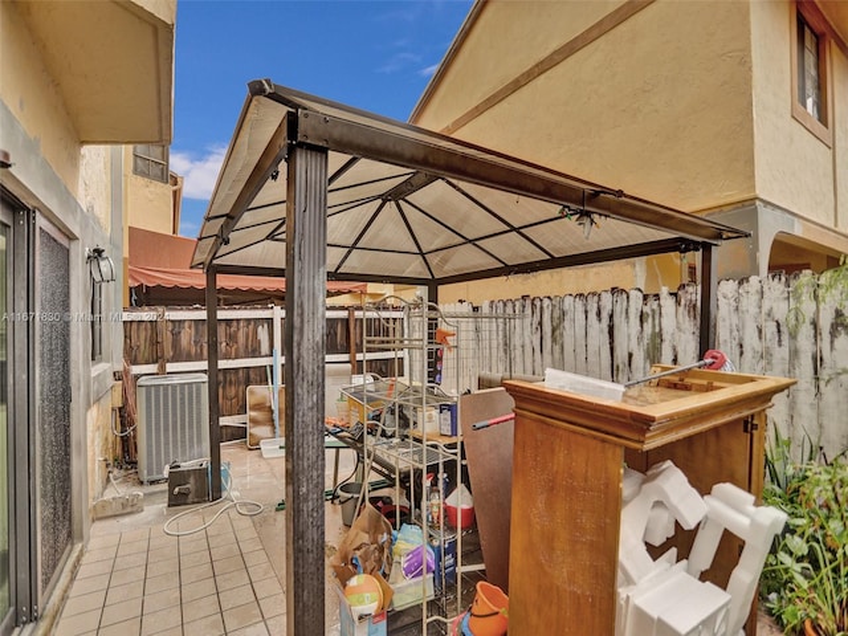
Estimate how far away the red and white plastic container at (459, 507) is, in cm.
260.4
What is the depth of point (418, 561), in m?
2.314
